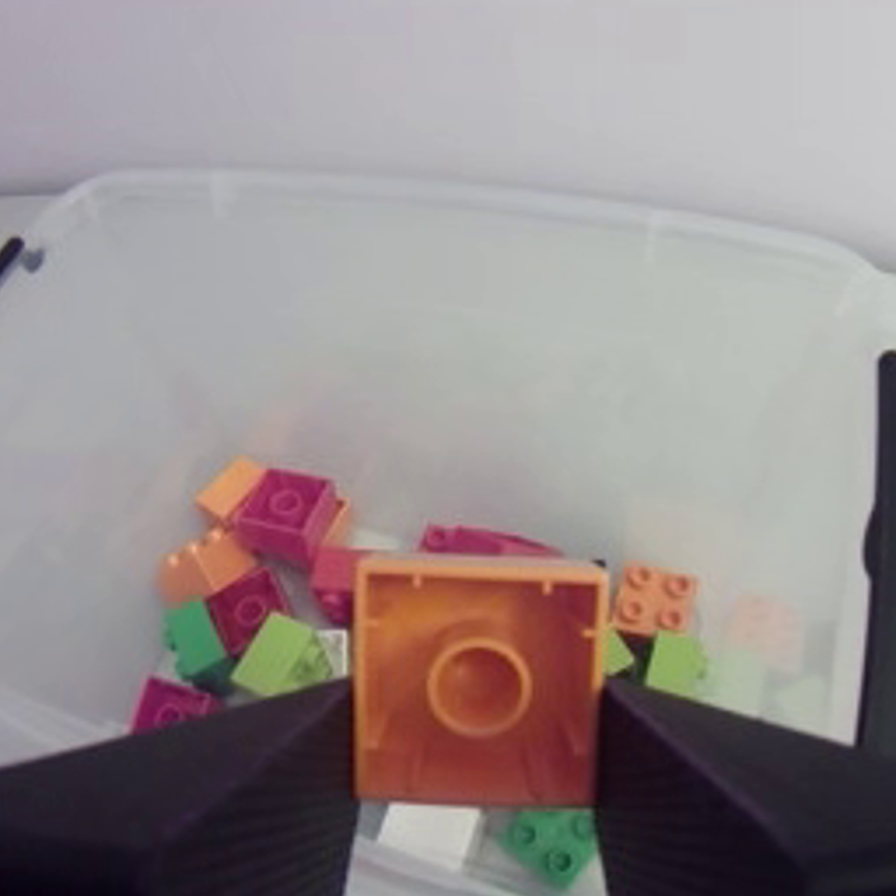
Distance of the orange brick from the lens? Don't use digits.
four inches
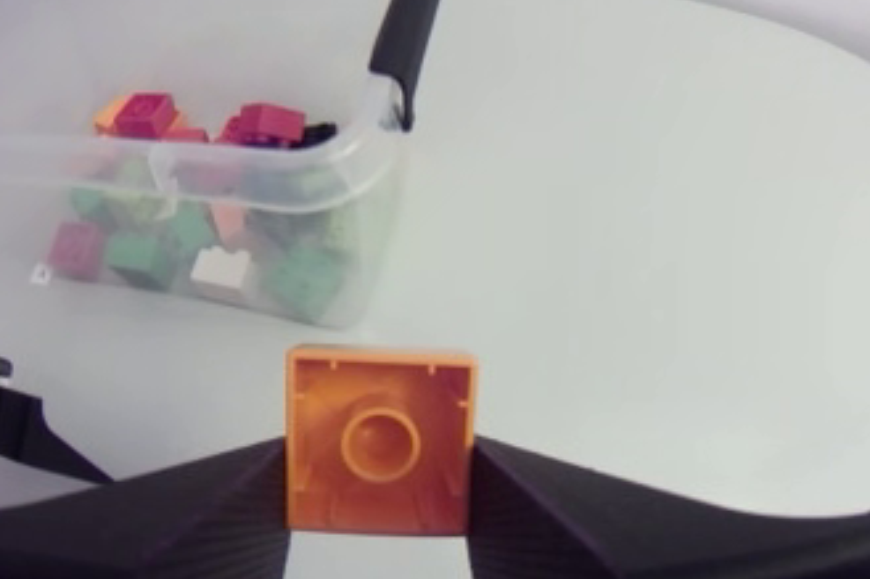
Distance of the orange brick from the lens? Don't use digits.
four inches
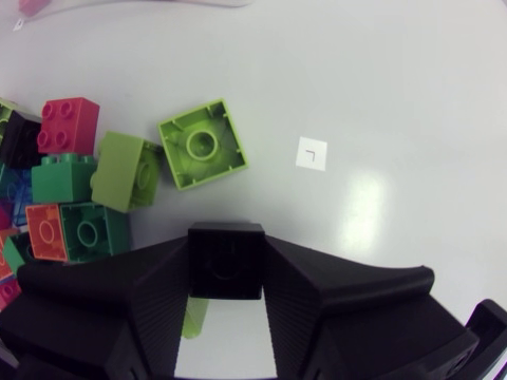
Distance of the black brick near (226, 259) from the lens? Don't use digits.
four inches
